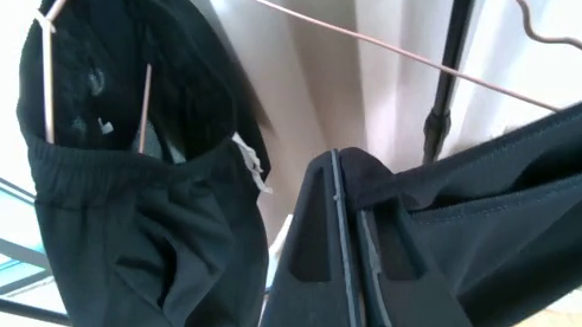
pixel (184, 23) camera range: 41.4 cm
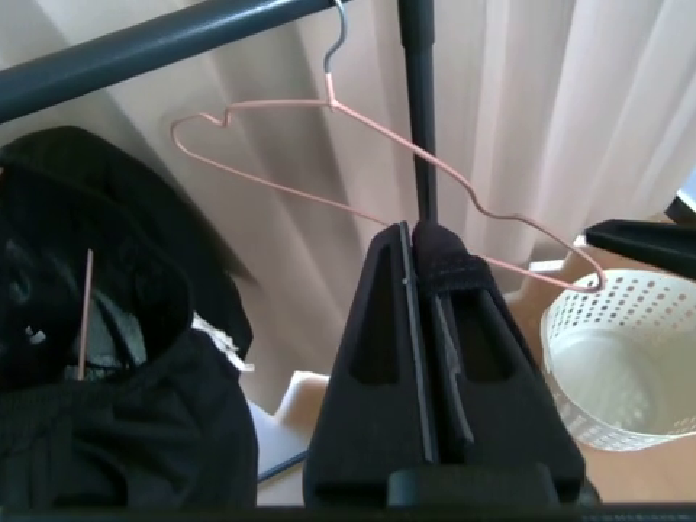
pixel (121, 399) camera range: 38.3 cm
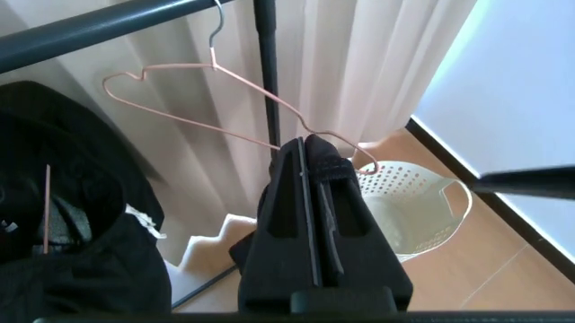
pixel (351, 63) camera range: 82.6 cm
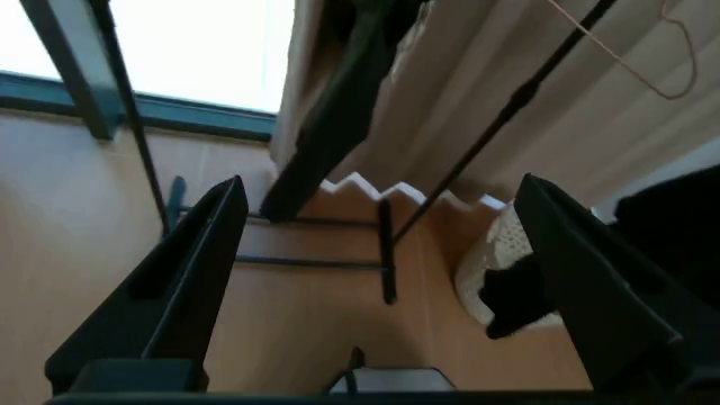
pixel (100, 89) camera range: 112.5 cm
